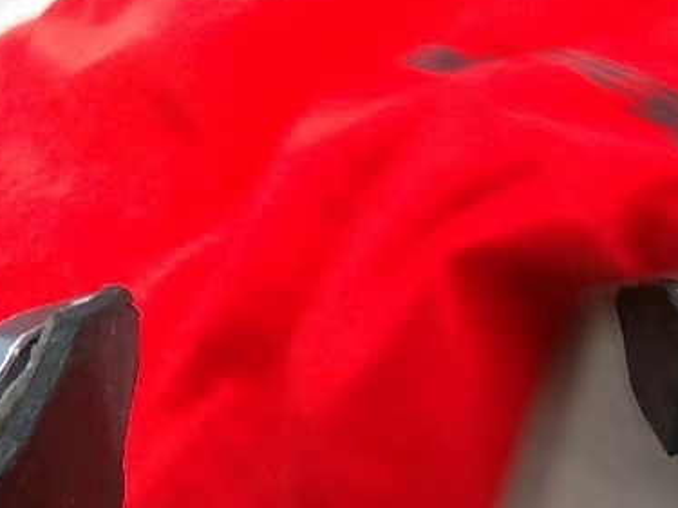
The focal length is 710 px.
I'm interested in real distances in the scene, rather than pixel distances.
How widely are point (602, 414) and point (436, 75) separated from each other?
5.7cm

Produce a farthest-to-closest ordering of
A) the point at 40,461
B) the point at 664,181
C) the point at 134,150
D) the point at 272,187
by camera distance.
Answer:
1. the point at 134,150
2. the point at 272,187
3. the point at 664,181
4. the point at 40,461

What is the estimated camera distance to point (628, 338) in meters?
0.094

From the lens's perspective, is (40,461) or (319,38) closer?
(40,461)

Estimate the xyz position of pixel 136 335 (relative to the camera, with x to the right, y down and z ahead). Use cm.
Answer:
(-2.8, 1.1, 9.8)

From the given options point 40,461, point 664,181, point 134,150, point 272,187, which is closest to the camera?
point 40,461

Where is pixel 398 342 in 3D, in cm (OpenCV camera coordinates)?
(0.8, 1.1, 9.2)

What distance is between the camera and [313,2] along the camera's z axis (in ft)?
0.452

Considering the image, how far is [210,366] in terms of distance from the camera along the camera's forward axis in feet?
0.365

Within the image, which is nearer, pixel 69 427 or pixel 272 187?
pixel 69 427

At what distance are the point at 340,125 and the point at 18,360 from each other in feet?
0.205

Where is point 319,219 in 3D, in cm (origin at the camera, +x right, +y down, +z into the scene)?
(-0.3, -0.5, 11.0)

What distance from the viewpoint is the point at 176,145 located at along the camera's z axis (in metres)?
0.148

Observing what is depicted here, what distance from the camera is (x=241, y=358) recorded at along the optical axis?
10.9 cm

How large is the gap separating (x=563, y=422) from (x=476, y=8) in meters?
0.071

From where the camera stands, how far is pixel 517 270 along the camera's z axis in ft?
0.307

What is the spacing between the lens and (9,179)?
0.536 feet

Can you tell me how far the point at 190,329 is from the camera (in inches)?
4.56

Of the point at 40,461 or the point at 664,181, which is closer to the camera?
the point at 40,461

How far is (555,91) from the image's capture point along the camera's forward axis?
0.331ft

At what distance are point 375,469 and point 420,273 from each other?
26 millimetres

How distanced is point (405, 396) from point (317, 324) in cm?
1.6
